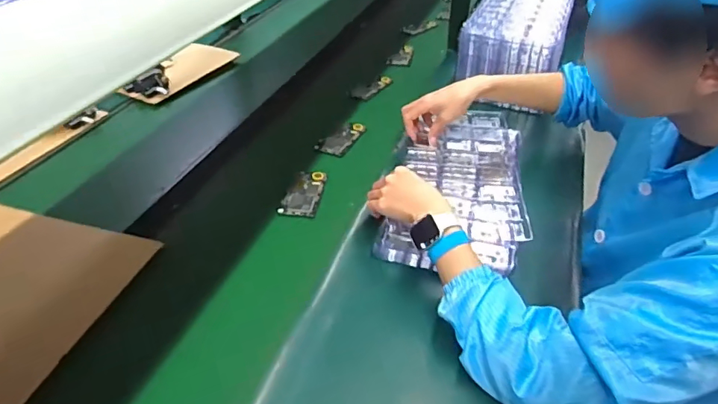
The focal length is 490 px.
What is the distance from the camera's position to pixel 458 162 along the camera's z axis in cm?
87.3

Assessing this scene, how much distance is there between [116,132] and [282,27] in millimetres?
739

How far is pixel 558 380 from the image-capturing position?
1.633ft

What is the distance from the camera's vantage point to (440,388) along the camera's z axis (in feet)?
1.93

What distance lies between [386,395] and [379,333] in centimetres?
8.8

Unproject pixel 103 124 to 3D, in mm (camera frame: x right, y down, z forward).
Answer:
(-541, -163, 1028)

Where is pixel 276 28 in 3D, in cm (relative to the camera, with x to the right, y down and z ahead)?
(-26.6, -56.1, 157.0)

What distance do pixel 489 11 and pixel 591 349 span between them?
0.87m

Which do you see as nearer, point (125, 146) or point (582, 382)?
point (582, 382)

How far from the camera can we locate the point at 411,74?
1216mm

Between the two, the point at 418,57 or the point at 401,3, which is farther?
the point at 401,3

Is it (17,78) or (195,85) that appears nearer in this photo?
(17,78)

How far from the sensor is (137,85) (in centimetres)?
110.5

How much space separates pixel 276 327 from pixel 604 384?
401 mm

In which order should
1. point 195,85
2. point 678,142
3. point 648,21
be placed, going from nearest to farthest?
1. point 648,21
2. point 678,142
3. point 195,85

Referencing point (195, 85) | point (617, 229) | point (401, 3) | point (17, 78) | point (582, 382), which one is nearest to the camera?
point (17, 78)

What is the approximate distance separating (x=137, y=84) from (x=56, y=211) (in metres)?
0.39

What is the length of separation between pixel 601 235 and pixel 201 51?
1.02 meters

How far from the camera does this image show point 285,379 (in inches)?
22.32

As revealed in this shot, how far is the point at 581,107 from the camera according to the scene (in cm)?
87.4

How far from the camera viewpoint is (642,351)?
1.505ft

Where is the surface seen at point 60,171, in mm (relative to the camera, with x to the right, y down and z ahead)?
(-557, -58, 907)

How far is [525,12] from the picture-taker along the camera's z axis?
3.675 feet
